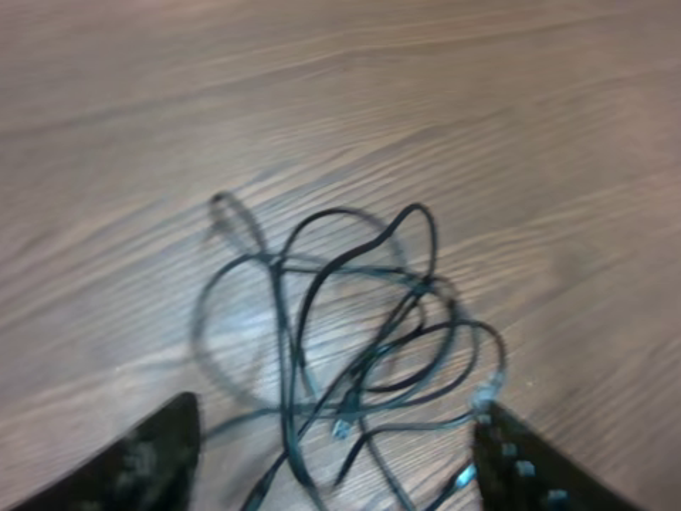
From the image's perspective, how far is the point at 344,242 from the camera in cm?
40.9

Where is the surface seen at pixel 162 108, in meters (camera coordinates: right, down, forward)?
(-0.157, -0.129, 0.406)

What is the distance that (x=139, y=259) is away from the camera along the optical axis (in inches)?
14.45

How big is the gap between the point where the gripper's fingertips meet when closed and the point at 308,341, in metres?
0.287

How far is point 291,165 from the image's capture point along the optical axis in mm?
418

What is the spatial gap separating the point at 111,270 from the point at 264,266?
119mm

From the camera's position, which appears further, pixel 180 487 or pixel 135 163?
pixel 135 163

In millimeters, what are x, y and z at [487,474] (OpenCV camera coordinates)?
(28, 41, 86)

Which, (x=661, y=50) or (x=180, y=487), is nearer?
(x=180, y=487)

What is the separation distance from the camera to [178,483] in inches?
3.25

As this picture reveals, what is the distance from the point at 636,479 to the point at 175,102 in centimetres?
53.4

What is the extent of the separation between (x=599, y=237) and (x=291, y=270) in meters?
0.322

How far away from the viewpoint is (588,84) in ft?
1.734

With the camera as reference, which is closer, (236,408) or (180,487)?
(180,487)

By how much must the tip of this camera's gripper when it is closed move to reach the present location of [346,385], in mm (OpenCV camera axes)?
(5, 72, 280)

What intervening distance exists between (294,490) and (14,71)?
410 millimetres

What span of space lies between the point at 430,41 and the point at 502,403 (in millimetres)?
374

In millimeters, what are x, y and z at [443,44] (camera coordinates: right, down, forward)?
(111, -228, 496)

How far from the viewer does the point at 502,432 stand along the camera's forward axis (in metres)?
0.079

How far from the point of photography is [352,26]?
475 millimetres

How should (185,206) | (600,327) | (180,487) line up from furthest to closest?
(600,327)
(185,206)
(180,487)

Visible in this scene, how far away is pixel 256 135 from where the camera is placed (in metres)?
0.418

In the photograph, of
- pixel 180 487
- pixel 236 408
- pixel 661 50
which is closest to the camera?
pixel 180 487

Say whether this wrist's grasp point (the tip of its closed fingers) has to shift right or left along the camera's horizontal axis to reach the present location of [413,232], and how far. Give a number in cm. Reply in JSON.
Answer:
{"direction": "right", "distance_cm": 6.8}

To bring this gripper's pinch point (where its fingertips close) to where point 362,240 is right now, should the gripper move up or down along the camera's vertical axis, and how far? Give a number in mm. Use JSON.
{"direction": "up", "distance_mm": 47}

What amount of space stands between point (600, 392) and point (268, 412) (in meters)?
0.306

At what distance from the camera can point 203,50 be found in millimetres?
430
